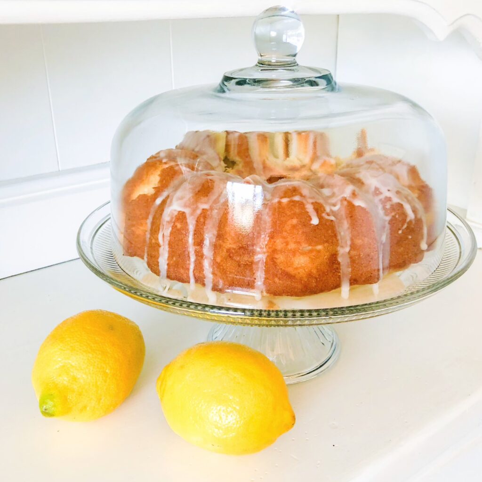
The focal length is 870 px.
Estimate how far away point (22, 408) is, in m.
0.692
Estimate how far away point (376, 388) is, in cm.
71.8
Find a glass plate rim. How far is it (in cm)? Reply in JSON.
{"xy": [273, 314], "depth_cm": 62.7}
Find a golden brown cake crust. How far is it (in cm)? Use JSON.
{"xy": [286, 220], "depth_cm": 64.8}
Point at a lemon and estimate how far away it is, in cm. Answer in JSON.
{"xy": [225, 397], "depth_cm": 60.9}
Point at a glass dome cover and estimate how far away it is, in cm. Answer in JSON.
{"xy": [279, 185], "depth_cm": 66.3}
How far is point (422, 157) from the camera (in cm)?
72.6
